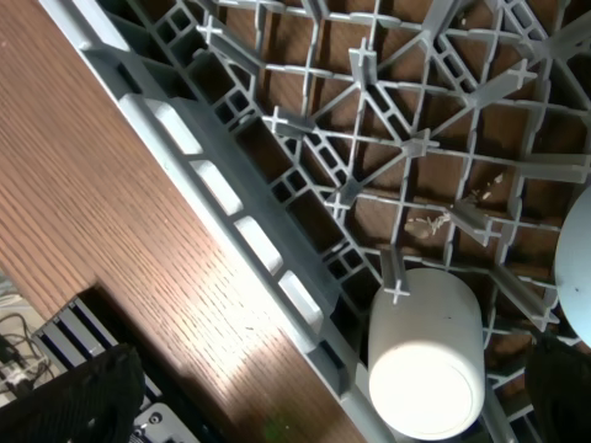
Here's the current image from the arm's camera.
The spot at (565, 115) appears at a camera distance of 24.4 cm.
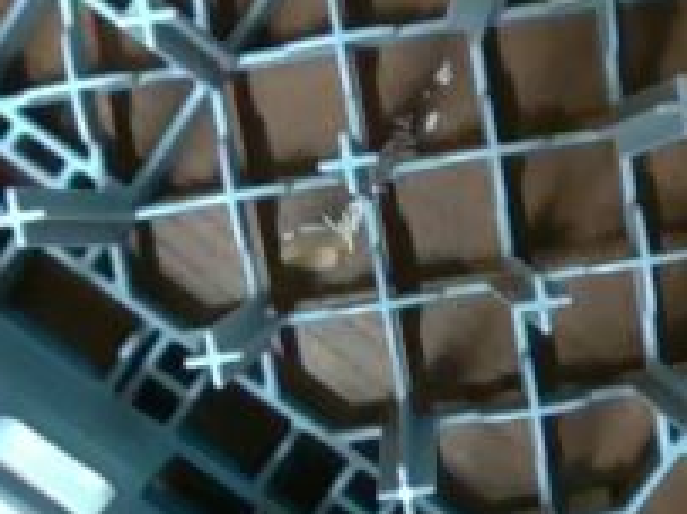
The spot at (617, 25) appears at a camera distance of 32.3 cm.
